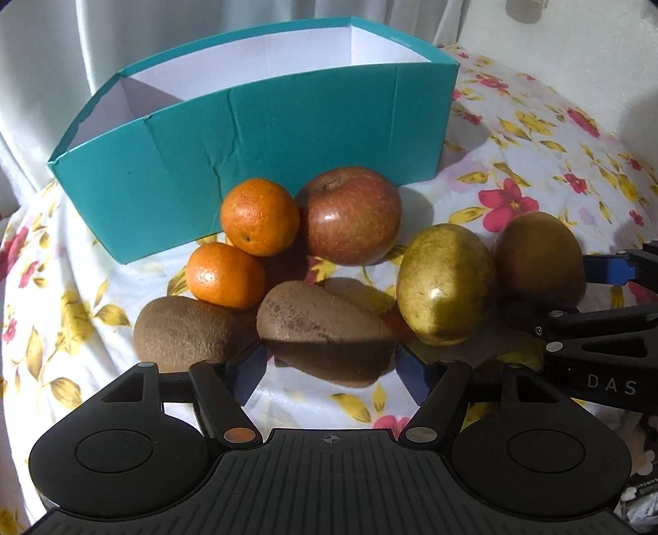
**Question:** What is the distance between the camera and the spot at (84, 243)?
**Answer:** 8.8 in

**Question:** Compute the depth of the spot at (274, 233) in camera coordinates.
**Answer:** 6.2 in

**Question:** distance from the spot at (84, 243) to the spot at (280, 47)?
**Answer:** 11.7 in

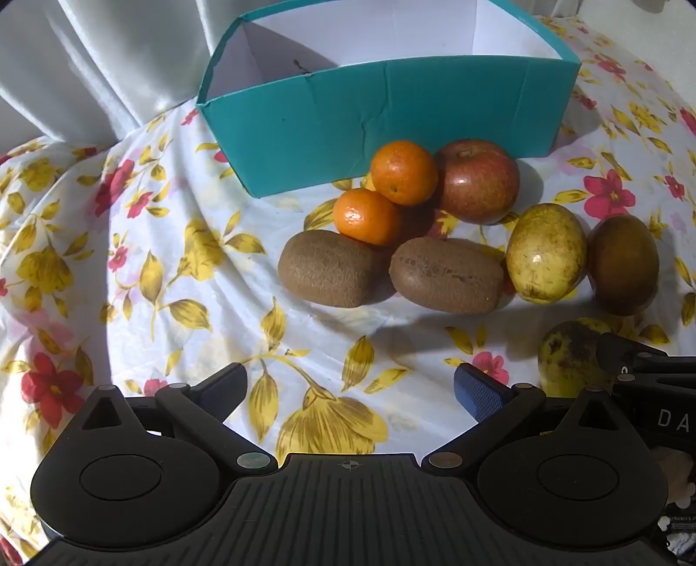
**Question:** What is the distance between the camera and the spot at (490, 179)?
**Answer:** 7.3 in

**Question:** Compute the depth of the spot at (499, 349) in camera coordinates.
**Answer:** 7.7 in

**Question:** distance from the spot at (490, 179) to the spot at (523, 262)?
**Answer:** 2.2 in

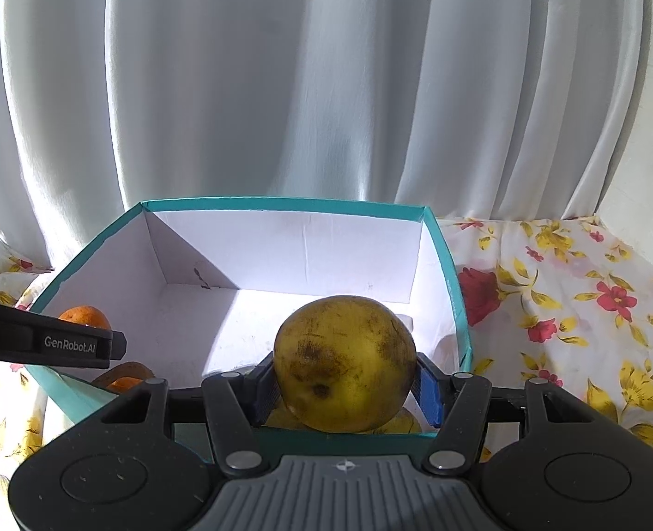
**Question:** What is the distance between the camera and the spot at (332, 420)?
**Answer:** 4.2 in

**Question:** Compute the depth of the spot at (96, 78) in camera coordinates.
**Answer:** 11.0 in

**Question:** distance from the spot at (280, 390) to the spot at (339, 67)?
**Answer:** 13.1 in

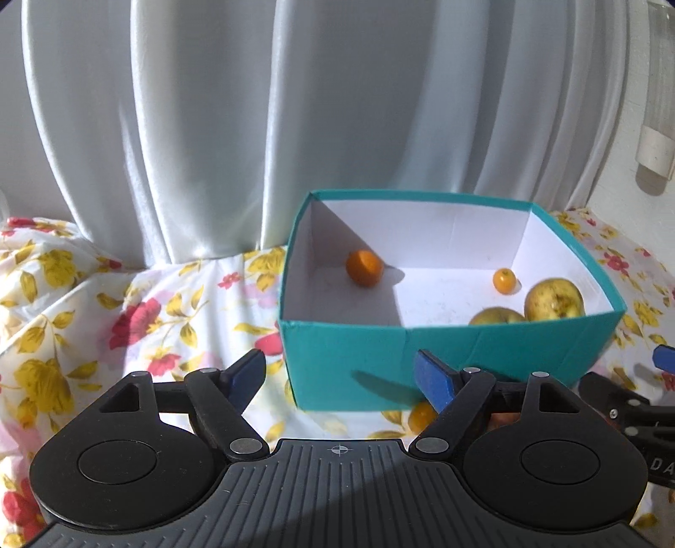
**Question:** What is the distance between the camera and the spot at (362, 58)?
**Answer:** 12.3 in

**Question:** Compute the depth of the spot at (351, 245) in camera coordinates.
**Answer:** 15.2 in

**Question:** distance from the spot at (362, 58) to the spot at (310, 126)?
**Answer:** 4.3 in

